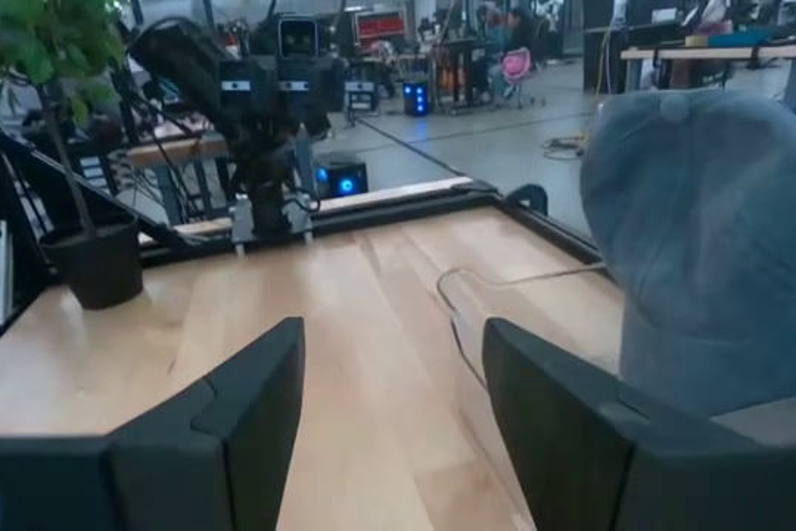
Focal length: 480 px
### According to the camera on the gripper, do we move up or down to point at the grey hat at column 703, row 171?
up

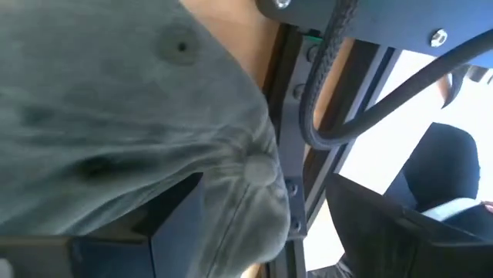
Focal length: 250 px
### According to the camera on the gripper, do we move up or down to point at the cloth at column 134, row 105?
up

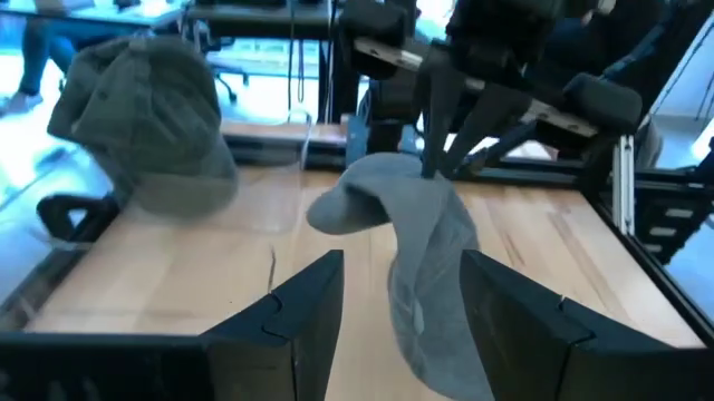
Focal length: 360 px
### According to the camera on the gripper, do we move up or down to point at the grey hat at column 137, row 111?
up

